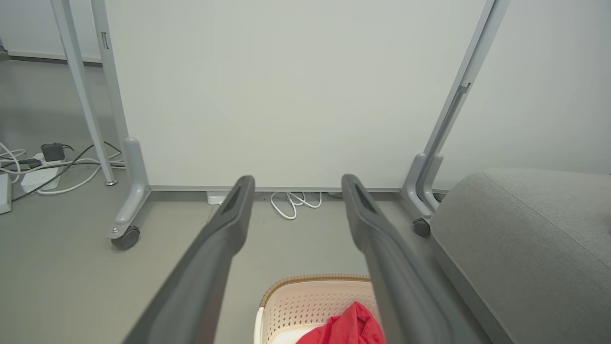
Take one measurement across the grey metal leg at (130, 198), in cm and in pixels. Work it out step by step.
Physical size: about 24.0 cm
Edges: (124, 232), (140, 148)
Size in pixels = sqrt((140 - 124)^2 + (232 - 148)^2) = 86 px
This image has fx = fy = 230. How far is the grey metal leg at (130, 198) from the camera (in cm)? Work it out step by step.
Distance from the camera = focal length * physical size / size in pixels = 230 * 24.0 / 86 = 64.2 cm
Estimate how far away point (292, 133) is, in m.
0.726
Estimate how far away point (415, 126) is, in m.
0.788
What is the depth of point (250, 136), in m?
0.708
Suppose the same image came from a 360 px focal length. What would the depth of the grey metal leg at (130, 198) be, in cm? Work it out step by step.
Distance from the camera = focal length * physical size / size in pixels = 360 * 24.0 / 86 = 100.5 cm
